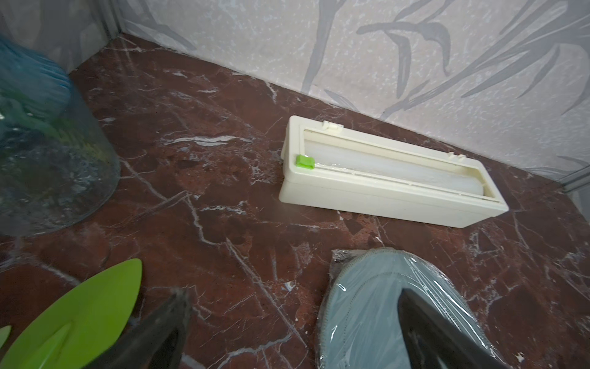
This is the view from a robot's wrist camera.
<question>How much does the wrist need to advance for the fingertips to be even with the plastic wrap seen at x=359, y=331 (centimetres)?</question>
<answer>About 7.1 cm along the axis.</answer>
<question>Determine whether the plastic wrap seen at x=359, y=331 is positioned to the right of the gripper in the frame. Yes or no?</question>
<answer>Yes</answer>
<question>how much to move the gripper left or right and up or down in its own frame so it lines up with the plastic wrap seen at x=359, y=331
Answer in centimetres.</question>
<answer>Go 7.2 cm to the right and 15.0 cm down.</answer>
